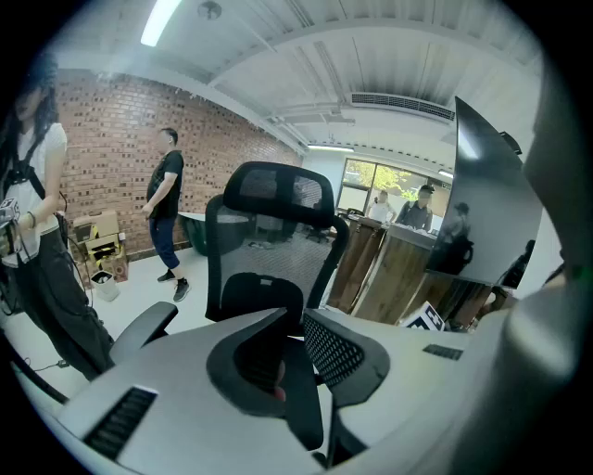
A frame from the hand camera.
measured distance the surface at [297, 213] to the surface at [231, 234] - 25 cm
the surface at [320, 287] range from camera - 52 cm
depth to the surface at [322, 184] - 48 cm
